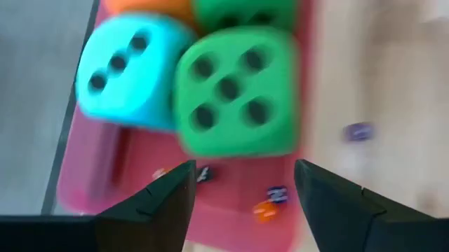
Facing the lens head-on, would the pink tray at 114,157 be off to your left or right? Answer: Right.
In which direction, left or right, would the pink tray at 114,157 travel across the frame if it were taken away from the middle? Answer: Left.
